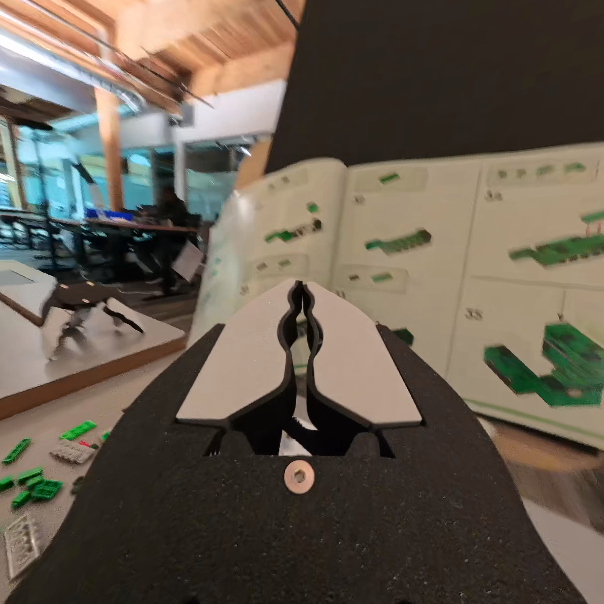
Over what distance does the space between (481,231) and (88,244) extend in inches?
197.86

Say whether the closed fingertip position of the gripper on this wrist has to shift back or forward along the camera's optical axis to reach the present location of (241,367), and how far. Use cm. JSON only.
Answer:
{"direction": "back", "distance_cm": 6.6}

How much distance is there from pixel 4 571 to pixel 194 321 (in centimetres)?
23.2

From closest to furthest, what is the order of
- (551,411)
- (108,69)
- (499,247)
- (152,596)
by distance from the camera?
(152,596), (551,411), (499,247), (108,69)

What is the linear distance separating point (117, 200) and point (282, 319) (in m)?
5.472

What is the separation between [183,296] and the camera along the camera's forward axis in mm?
3256

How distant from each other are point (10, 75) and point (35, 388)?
17.432 ft

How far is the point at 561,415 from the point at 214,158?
5.828 meters

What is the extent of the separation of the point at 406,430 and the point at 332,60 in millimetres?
322

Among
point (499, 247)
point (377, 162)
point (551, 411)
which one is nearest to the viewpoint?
point (551, 411)

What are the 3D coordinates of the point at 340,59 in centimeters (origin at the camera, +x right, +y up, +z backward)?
(3.7, 23.1, -24.1)

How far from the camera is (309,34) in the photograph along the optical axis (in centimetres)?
26.1

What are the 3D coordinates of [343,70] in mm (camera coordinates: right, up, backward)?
(40, 217, -238)

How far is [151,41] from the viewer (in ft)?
10.501

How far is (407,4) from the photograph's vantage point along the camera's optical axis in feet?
0.713

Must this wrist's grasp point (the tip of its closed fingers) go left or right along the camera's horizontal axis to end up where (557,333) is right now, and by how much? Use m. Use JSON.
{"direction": "right", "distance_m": 0.152}

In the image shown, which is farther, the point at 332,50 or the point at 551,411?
the point at 332,50

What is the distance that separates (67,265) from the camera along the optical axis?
151.66 inches

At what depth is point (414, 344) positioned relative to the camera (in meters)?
0.180

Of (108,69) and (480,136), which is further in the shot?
(108,69)

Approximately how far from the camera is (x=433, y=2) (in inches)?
8.17

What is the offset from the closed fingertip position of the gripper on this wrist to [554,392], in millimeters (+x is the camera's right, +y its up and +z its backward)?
(147, -62, -4)

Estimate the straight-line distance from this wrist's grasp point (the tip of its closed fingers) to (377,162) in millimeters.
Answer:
144

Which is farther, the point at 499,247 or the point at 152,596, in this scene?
the point at 499,247

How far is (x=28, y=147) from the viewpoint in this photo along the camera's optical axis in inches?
192.37

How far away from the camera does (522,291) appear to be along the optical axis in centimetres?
16.0

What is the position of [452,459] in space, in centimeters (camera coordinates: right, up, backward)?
(3.3, -3.5, -5.6)
